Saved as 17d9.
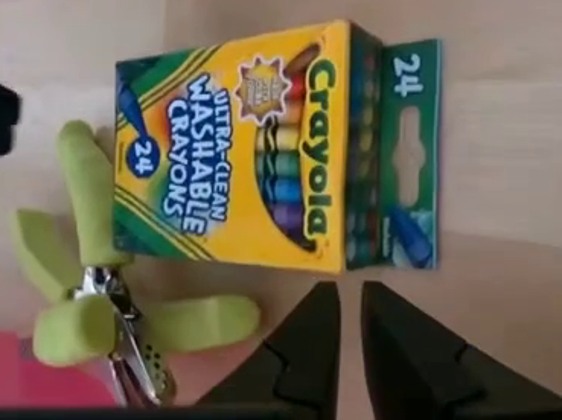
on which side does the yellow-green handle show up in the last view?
Left
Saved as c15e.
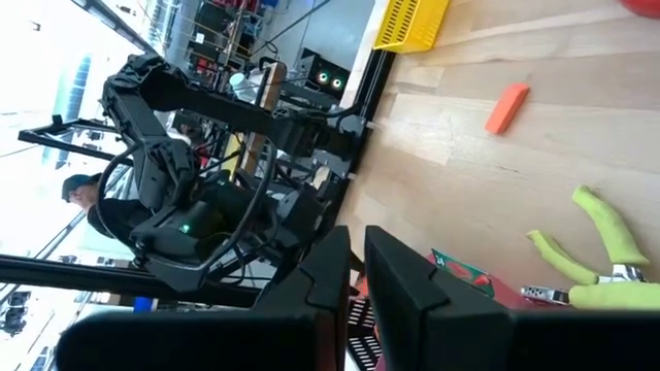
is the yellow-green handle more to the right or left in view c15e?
Right
